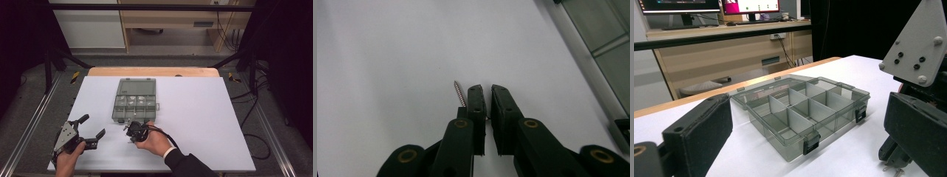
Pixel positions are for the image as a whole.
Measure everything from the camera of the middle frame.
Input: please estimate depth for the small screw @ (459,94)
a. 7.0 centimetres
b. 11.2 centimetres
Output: b.
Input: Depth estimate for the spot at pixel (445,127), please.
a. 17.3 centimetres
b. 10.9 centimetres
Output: b.
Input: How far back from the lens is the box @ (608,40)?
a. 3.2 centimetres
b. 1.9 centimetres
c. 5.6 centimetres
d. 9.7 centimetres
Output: d.
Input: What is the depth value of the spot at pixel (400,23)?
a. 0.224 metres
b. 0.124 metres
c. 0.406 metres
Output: b.
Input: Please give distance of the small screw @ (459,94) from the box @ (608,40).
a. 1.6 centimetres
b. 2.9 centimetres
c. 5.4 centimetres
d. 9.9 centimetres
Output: d.
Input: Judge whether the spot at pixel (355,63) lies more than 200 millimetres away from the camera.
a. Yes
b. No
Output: b.
